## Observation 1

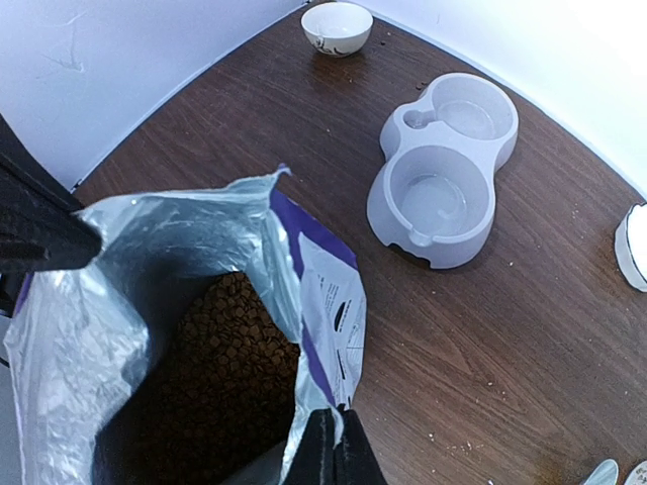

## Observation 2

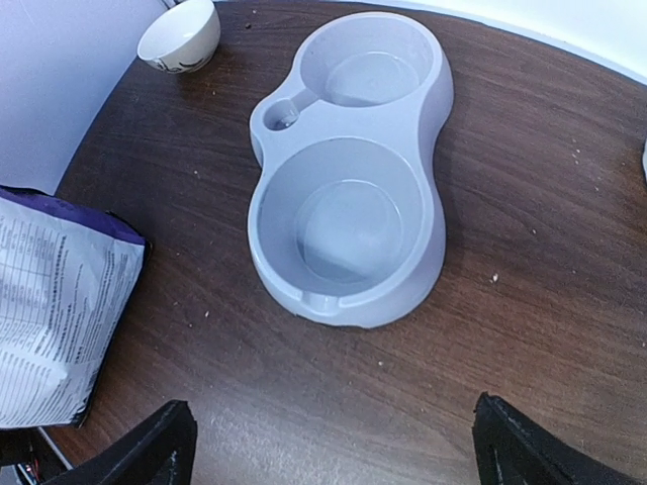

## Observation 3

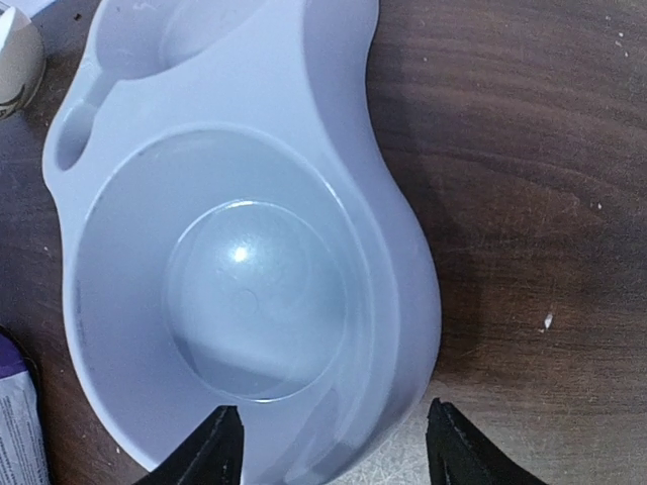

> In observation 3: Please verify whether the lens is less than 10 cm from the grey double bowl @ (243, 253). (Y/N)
N.
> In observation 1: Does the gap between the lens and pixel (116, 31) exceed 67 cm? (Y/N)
N.
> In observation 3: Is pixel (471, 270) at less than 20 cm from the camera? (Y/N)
Y.
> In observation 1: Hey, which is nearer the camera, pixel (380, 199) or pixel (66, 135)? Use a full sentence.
Of pixel (380, 199) and pixel (66, 135), nearest the camera position is pixel (380, 199).
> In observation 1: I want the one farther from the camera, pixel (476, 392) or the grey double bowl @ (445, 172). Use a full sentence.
As for pixel (476, 392) and the grey double bowl @ (445, 172), the farther away is the grey double bowl @ (445, 172).
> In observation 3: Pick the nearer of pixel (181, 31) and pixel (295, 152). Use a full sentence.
Looking at pixel (181, 31) and pixel (295, 152), what sits nearer the lens is pixel (295, 152).
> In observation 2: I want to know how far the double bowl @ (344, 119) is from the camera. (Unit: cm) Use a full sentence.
The distance from the camera to the double bowl @ (344, 119) is 26.1 cm.
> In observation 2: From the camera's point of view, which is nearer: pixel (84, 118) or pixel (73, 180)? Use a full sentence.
Between pixel (84, 118) and pixel (73, 180), the one that comes first in depth is pixel (73, 180).
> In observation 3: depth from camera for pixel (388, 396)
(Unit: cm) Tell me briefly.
Pixel (388, 396) lies at roughly 8.1 cm from the camera.
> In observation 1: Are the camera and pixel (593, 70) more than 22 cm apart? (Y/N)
Y.
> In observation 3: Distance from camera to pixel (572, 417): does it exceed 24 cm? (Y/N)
N.
